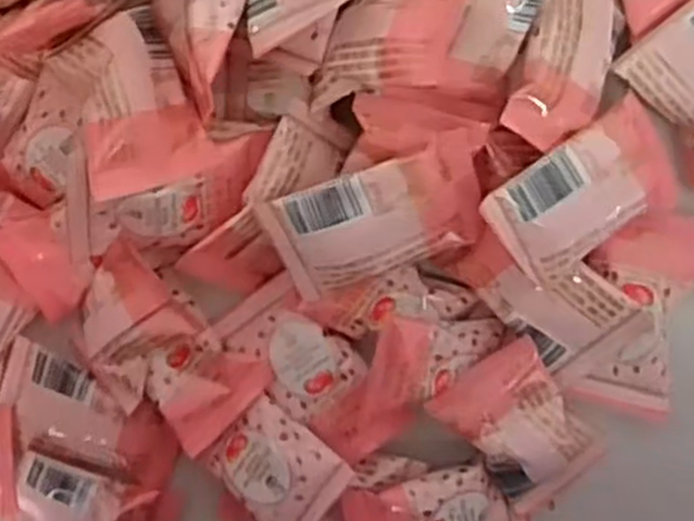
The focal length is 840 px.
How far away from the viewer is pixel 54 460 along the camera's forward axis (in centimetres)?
30.2

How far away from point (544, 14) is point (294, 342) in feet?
0.447

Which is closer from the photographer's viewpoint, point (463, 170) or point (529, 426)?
point (463, 170)

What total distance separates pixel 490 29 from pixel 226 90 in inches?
3.64

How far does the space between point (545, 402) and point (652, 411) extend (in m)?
0.038

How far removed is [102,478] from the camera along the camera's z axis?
30.8 cm

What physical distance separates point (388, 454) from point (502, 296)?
7.4 cm

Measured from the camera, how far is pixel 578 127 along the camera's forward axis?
0.873ft

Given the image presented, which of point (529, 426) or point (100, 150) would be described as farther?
point (529, 426)

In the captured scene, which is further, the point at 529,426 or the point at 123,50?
the point at 529,426

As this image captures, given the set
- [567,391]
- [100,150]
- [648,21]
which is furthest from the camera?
[567,391]

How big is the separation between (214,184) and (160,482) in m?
0.120

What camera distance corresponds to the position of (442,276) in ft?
0.979

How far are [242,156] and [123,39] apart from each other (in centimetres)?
5.2

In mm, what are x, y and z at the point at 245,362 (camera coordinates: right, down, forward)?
(-36, 36, 298)

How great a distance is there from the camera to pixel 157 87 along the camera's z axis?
0.258m

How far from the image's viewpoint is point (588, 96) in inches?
10.38

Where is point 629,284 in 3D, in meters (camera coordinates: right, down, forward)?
(0.094, 0.008, 0.287)

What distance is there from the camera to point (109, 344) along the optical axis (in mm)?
277

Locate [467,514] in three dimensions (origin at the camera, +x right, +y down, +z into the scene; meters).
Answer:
(0.042, 0.089, 0.300)

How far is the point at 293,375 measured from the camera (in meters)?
0.296

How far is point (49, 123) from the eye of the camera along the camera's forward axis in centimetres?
27.4

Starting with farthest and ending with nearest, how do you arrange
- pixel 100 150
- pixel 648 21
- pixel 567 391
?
pixel 567 391 > pixel 648 21 > pixel 100 150
